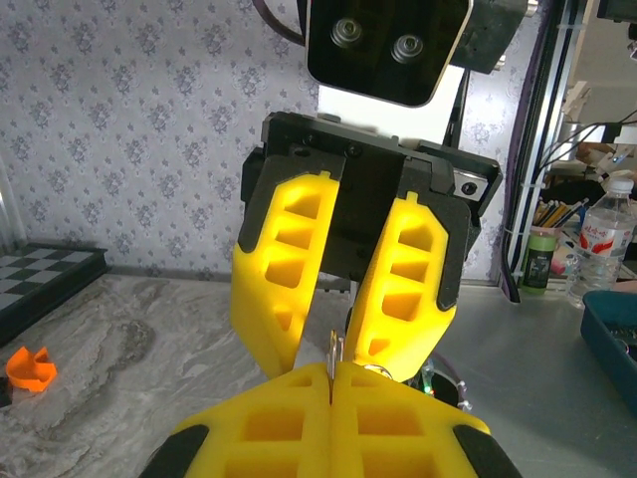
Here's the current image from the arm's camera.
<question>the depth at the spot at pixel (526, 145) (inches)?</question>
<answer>Its depth is about 25.2 inches.</answer>
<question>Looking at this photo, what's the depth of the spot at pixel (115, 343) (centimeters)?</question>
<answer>Maybe 57.3 centimeters.</answer>
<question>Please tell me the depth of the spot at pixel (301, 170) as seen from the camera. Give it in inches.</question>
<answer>Its depth is about 5.2 inches.</answer>
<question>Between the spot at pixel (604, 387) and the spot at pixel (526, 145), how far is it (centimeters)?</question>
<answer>They're about 37.6 centimeters apart.</answer>
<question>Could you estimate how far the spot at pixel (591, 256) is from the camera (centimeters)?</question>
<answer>I'd estimate 65.0 centimeters.</answer>
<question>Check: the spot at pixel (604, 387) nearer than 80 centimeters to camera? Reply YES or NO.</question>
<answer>YES</answer>
